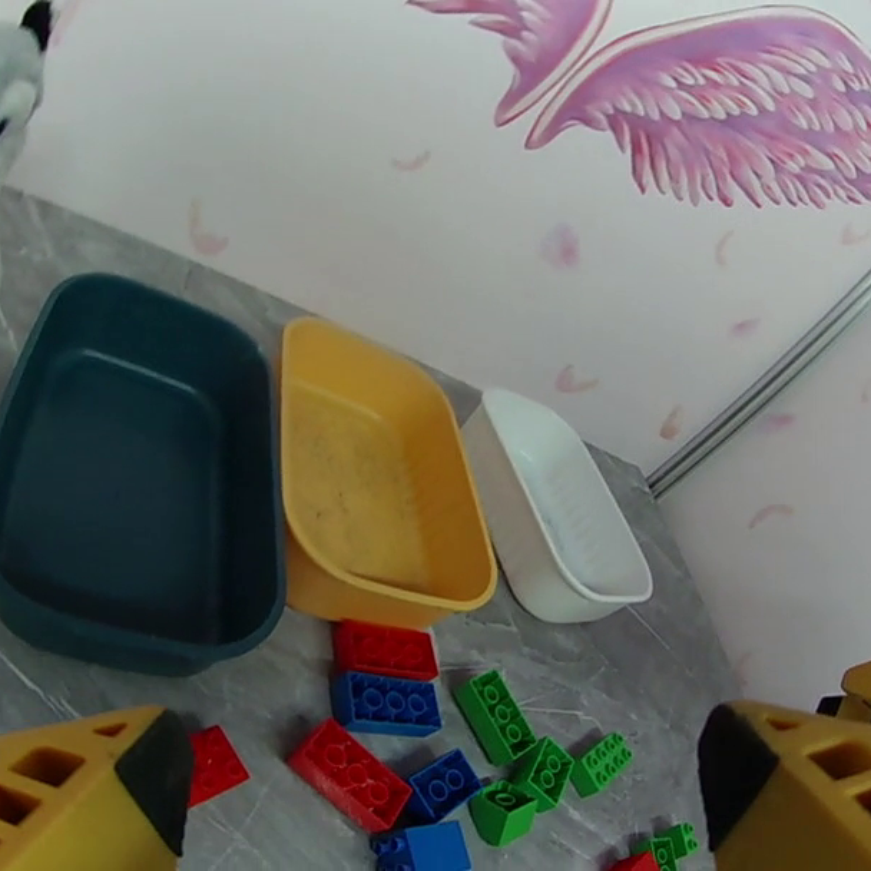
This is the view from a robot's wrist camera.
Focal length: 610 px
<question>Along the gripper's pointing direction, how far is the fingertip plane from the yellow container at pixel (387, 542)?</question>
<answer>Approx. 0.310 m.</answer>
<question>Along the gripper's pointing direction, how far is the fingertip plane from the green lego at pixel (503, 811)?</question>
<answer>Approx. 0.121 m.</answer>
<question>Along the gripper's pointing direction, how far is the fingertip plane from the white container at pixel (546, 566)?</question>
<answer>Approx. 0.327 m.</answer>
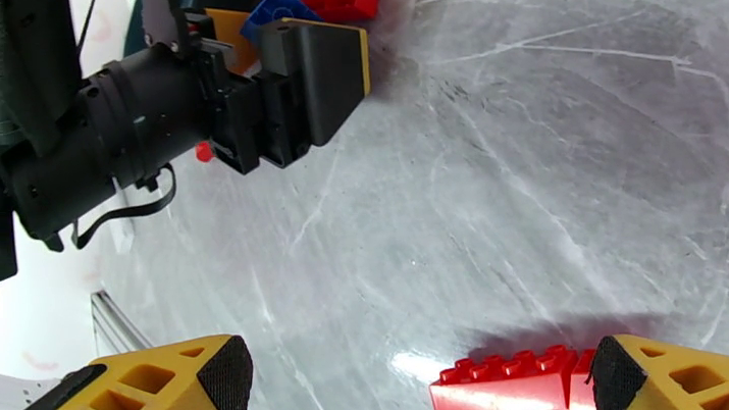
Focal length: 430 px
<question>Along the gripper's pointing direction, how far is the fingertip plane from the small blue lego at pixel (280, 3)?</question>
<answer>Approx. 0.190 m.</answer>
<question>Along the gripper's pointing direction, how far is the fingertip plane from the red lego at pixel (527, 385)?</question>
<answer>Approx. 0.034 m.</answer>
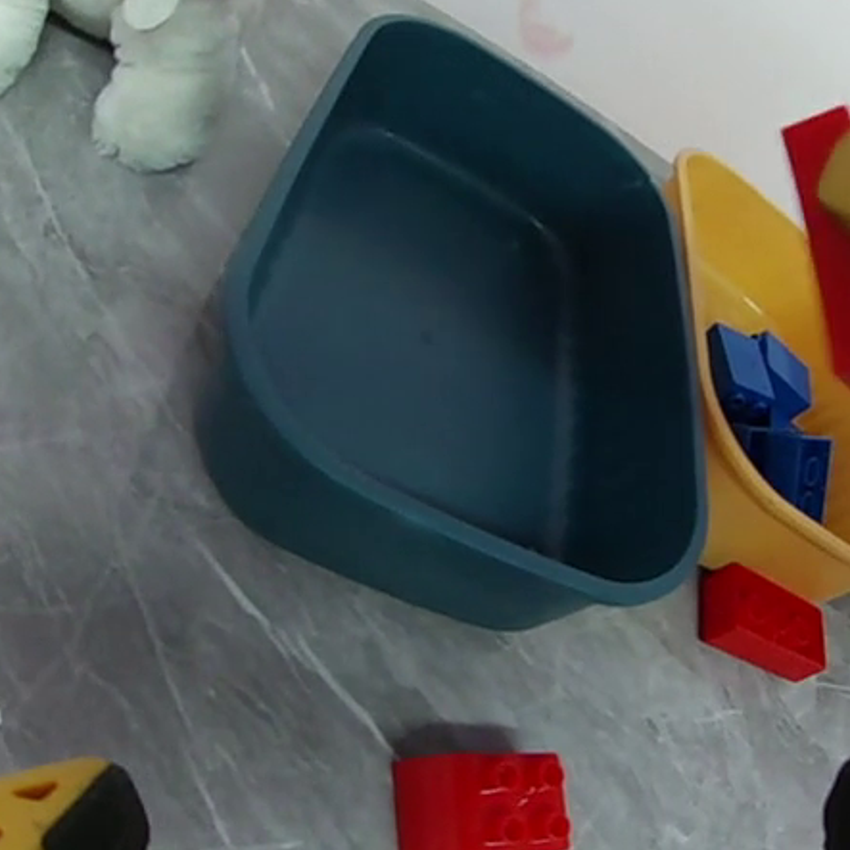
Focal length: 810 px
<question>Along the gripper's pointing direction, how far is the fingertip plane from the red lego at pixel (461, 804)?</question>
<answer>Approx. 0.074 m.</answer>
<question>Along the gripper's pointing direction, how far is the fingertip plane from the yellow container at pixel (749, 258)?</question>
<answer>Approx. 0.401 m.</answer>
